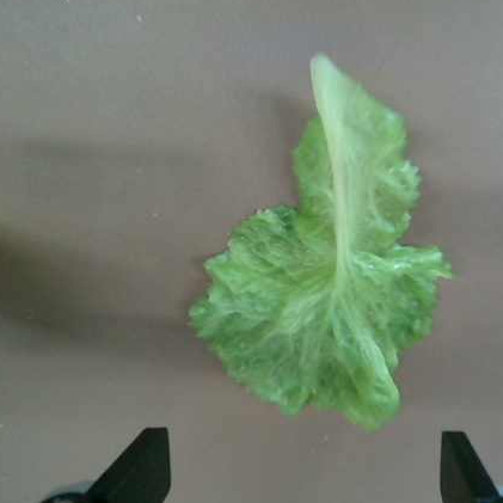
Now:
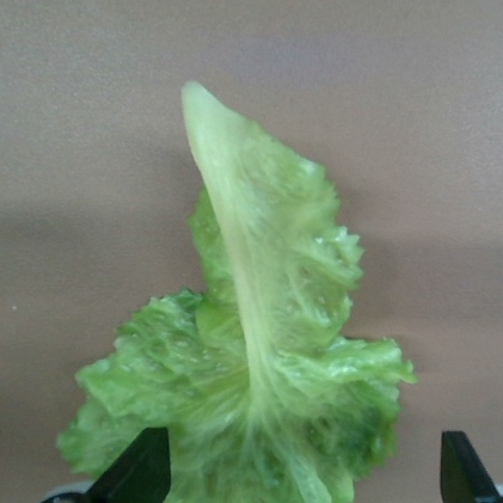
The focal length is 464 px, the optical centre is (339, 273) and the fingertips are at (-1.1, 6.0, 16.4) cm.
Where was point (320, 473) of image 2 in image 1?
[376, 342]
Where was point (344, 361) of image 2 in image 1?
[402, 259]
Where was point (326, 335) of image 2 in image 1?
[389, 240]
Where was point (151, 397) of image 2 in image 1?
[260, 281]
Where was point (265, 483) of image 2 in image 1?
[339, 345]
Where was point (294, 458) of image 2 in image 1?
[360, 328]
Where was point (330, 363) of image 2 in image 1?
[392, 260]
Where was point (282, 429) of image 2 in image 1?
[353, 307]
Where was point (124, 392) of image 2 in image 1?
[242, 277]
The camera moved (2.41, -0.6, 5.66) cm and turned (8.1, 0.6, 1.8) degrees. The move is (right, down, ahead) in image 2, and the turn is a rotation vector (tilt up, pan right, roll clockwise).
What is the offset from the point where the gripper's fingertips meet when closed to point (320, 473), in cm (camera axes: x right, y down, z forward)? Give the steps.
Same point in image 1: (376, 342)
Lens distortion: small
Without the rotation = (376, 342) rotated by (-8.1, -0.6, -1.8) degrees = (375, 410)
Shift in y = 410 - 473 = -63 px
Pixels from centre = 410 - 273 = 137 px
Depth = (focal length * move down - pixels from centre * move ahead) / shift = (464 * (-0.6) - 137 * 5.66) / (-63) = (-278.4 - 775.42) / (-63) = -1053.82 / (-63) = 16.7 cm
Right of the camera = (x - centre x) * depth / focal length = (320 - 339) * 16.7 / 464 = -0.7 cm
Down from the camera = (y - centre y) * depth / focal length = (473 - 273) * 16.7 / 464 = 7.2 cm
From the fingertips = (right, down, depth) - fingertips = (-0.7, 7.2, 16.7) - (-1.1, 6.0, 16.4) = (0.4, 1.2, 0.3) cm
Is that point where the fingertips would close? maybe
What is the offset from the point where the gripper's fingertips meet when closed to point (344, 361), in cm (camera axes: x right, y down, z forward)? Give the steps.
Same point in image 1: (402, 259)
Lens distortion: small
Without the rotation = (402, 259) rotated by (-8.1, -0.6, -1.8) degrees = (398, 323)
Shift in x = 398 - 344 = 54 px
Pixels from centre = 398 - 339 = 59 px
Depth = (focal length * move right - pixels from centre * move ahead) / shift = (464 * 2.41 - 59 * 5.66) / 54 = (1118.24 - 333.94) / 54 = 784.3 / 54 = 14.5 cm
Right of the camera = (x - centre x) * depth / focal length = (344 - 339) * 14.5 / 464 = 0.2 cm
Down from the camera = (y - centre y) * depth / focal length = (361 - 273) * 14.5 / 464 = 2.8 cm
From the fingertips = (right, down, depth) - fingertips = (0.2, 2.8, 14.5) - (-1.1, 6.0, 16.4) = (1.3, -3.2, -1.9) cm
Is that point where the fingertips would close? no
